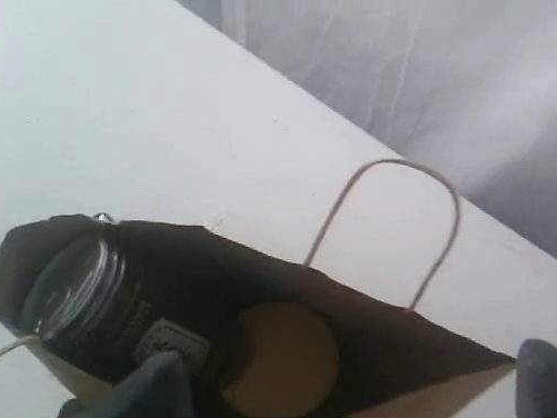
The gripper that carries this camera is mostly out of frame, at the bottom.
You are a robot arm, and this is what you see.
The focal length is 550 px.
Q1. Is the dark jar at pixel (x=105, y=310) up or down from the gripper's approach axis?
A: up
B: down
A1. B

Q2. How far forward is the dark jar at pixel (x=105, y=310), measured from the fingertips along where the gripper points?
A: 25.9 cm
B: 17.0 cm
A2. B

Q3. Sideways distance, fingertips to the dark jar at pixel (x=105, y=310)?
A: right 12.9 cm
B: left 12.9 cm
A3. B

